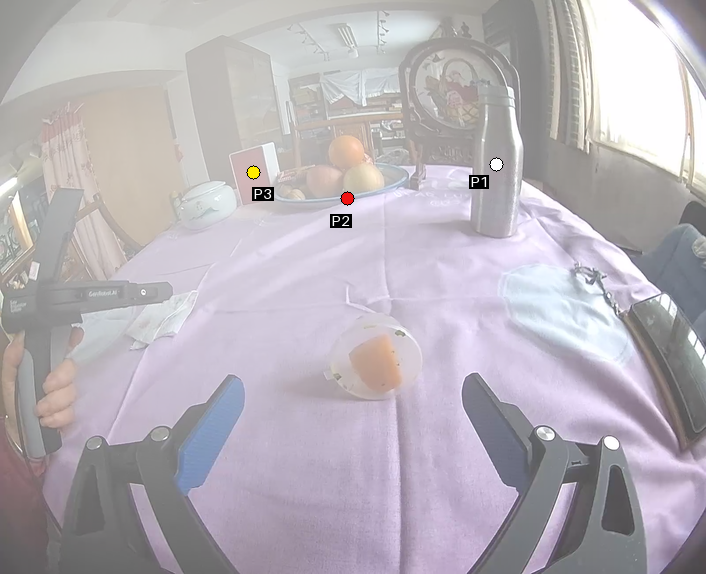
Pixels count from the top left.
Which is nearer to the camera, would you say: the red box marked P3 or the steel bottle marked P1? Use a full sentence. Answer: From the camera's viewpoint, the closer of the red box marked P3 and the steel bottle marked P1 is the steel bottle.
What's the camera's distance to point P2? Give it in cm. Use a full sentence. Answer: Seen from the camera, point P2 lies at a depth of 46.8 cm.
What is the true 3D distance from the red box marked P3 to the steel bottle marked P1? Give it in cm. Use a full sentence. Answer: A string stretched from the red box marked P3 to the steel bottle marked P1 would measure 52.9 cm.
